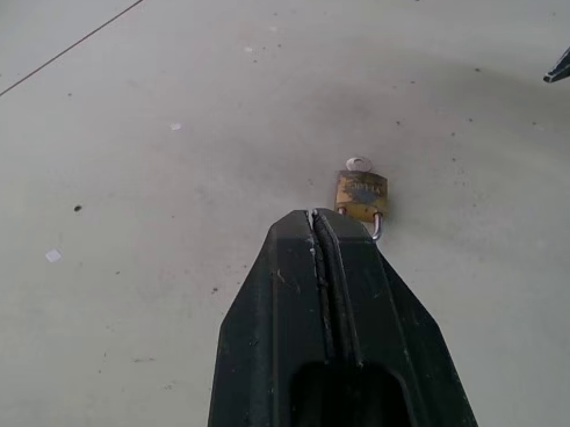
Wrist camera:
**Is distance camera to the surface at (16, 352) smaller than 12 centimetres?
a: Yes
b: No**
b

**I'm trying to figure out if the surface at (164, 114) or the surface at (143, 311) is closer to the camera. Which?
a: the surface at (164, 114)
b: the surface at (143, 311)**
b

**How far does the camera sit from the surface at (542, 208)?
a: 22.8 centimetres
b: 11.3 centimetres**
a

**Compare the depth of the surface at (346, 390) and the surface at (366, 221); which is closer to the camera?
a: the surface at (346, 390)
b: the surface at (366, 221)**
a

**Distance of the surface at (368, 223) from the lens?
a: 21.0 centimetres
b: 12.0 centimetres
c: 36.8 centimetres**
a

